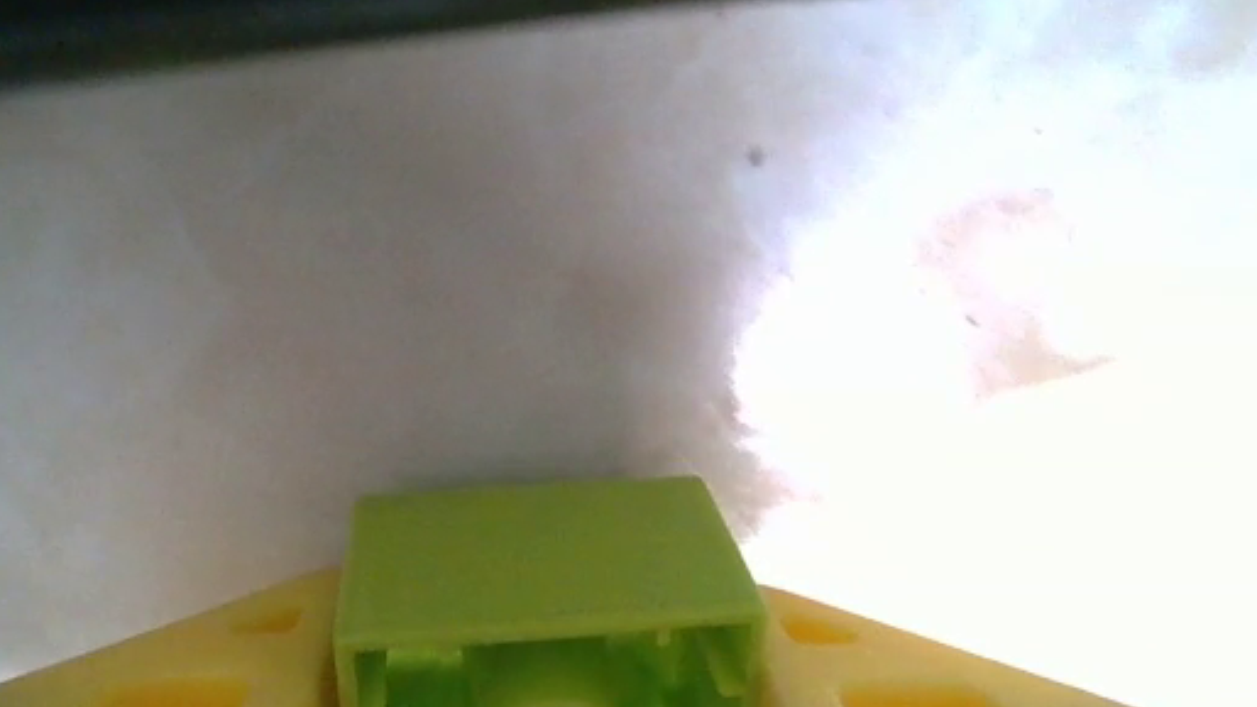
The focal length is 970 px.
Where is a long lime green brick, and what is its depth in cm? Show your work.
Location: (590, 595)
Endpoints: (338, 666), (759, 666)
Span in pixels = 759 − 338 = 421 px
Real span ≈ 3.3 cm
Depth = focal length × real span ÷ span in pixels = 970 × 3.3 ÷ 421 = 7.6 cm
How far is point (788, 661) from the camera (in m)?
0.074
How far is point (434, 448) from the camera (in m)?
0.093
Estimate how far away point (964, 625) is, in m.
0.112
